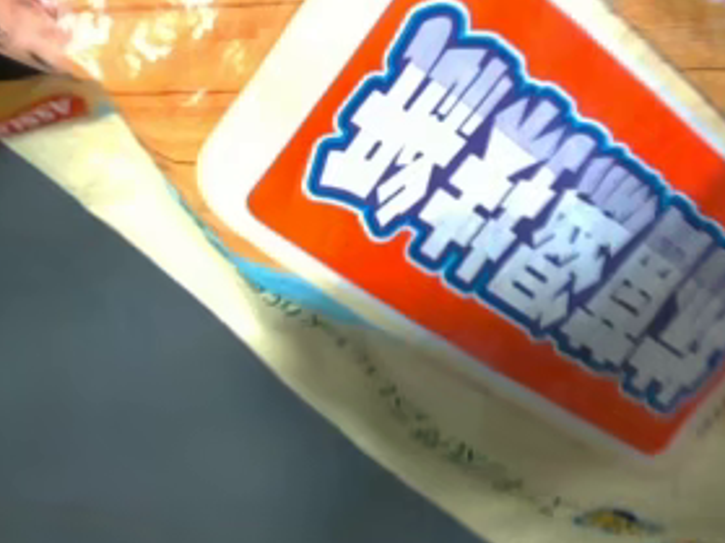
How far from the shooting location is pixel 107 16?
0.312ft

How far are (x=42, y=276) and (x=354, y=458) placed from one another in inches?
2.83

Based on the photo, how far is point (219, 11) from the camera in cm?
9.7

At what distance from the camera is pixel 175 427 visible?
17.0cm

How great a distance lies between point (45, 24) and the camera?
0.315 ft

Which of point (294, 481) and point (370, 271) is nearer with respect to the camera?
point (370, 271)

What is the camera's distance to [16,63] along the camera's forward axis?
3.93 inches

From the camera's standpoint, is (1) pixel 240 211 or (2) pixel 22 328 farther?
(2) pixel 22 328

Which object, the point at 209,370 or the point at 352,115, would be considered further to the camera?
the point at 209,370

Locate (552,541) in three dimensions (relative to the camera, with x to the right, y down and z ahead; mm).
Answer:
(39, 56, 175)

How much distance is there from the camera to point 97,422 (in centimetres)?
16.8

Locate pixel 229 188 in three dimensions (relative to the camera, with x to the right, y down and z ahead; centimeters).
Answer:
(-1.7, -1.0, 10.6)

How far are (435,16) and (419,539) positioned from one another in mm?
119

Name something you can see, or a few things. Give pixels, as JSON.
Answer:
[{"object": "snack bag", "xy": [531, 222]}]

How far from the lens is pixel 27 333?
0.533ft

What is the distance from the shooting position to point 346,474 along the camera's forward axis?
174 mm

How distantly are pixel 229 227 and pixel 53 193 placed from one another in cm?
6.1

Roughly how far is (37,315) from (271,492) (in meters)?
0.06
